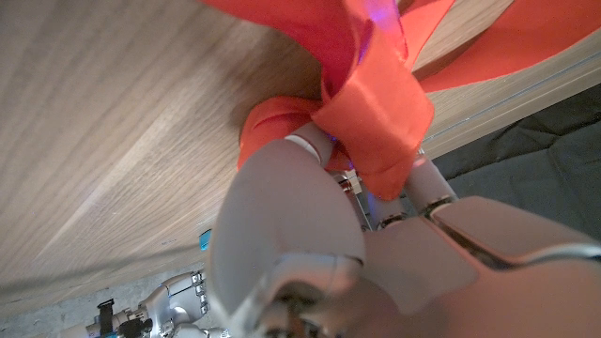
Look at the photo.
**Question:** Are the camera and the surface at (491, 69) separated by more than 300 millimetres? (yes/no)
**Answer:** No.

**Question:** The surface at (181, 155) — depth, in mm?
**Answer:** 151 millimetres.

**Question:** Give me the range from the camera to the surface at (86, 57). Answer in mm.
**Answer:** 75 millimetres.

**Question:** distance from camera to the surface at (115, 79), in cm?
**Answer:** 8.6 centimetres.

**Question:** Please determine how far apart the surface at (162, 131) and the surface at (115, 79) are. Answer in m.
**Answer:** 0.039 metres.

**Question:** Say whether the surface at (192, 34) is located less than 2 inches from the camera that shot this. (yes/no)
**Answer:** No.

